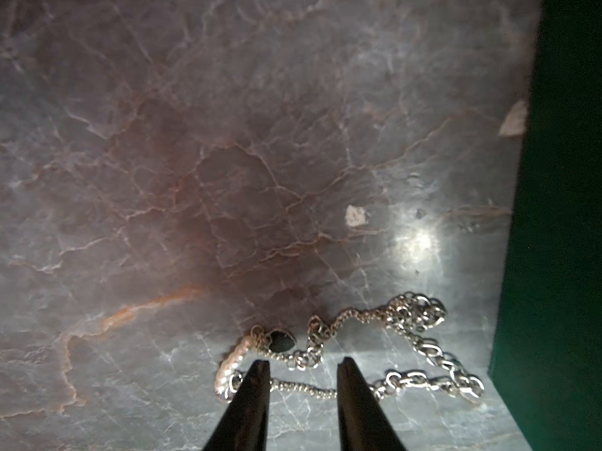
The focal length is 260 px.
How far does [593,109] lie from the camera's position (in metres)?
0.05

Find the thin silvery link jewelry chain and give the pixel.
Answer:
[407, 319]

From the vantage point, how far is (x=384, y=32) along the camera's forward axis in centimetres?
6.3

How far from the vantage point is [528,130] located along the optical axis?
67mm

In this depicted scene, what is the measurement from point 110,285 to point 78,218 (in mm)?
27

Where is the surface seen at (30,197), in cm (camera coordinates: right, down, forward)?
(-9.5, -0.9, 9.1)

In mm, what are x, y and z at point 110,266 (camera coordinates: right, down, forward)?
(-73, 15, 100)

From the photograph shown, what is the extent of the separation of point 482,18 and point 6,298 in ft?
0.63

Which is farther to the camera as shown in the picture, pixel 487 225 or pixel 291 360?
pixel 291 360

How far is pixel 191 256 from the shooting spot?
9.4cm

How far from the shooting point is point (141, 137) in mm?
79

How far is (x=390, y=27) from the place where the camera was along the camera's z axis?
0.206ft

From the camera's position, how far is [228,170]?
0.264ft

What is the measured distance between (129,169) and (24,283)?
7.5 centimetres

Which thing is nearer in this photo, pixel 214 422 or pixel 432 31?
pixel 432 31

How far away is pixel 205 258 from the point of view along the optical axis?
94 millimetres

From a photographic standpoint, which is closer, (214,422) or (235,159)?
(235,159)

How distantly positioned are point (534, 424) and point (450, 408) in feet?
0.13
